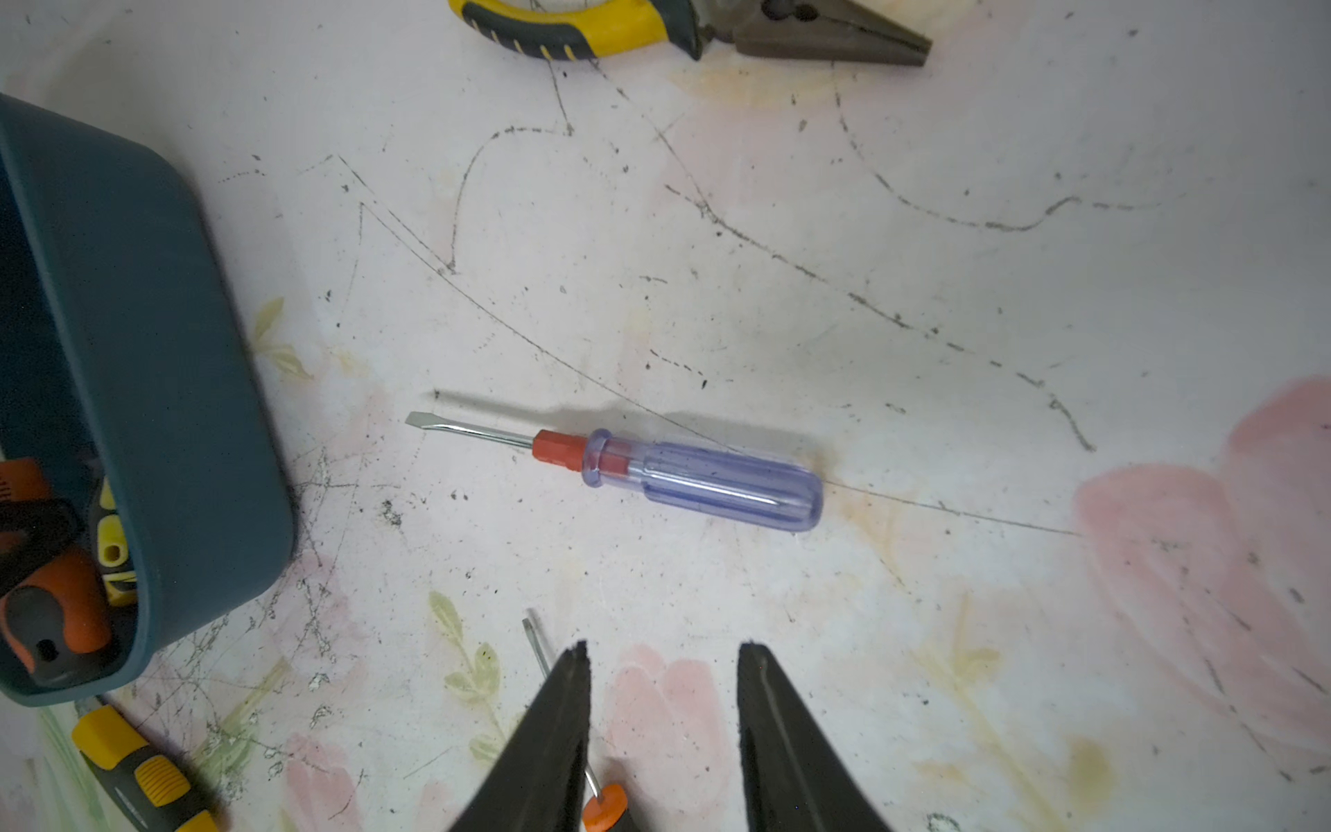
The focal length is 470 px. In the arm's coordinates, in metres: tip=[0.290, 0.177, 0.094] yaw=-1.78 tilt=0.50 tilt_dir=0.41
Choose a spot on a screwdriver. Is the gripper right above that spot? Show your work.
Screwdriver: pixel (751, 489)
Spot straight below the gripper: (729, 540)
Offset right in the image ≈ 0.010 m
Offset up in the image ≈ 0.022 m
Image right, in the arm's axes = (cos(yaw), sin(yaw)) = (cos(-1.78), sin(-1.78)) = (-0.208, -0.978)
Image up, in the arm's axes = (-sin(yaw), cos(yaw)) = (0.978, -0.208)
Move = offset right × image right + offset up × image up = 0.010 × (-0.208, -0.978) + 0.022 × (0.978, -0.208) = (0.019, -0.014) m
Target = tip + move = (0.290, 0.177) + (0.019, -0.014) = (0.309, 0.163) m
Distance to move = √(0.019² + (-0.014)²) = 0.024 m
Lined up (within 0.02 m)? 0.024 ≥ 0.02, so no
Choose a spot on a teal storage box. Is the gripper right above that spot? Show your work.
Teal storage box: pixel (127, 383)
Spot straight below the gripper: (729, 540)
Offset right in the image ≈ -0.228 m
Offset up in the image ≈ 0.053 m
Image right, in the arm's axes = (cos(yaw), sin(yaw)) = (cos(-1.78), sin(-1.78)) = (-0.208, -0.978)
Image up, in the arm's axes = (-sin(yaw), cos(yaw)) = (0.978, -0.208)
Move = offset right × image right + offset up × image up = -0.228 × (-0.208, -0.978) + 0.053 × (0.978, -0.208) = (0.099, 0.212) m
Target = tip + move = (0.290, 0.177) + (0.099, 0.212) = (0.389, 0.389) m
Distance to move = √(0.099² + 0.212²) = 0.234 m
Lined up (within 0.02 m)? 0.234 ≥ 0.02, so no
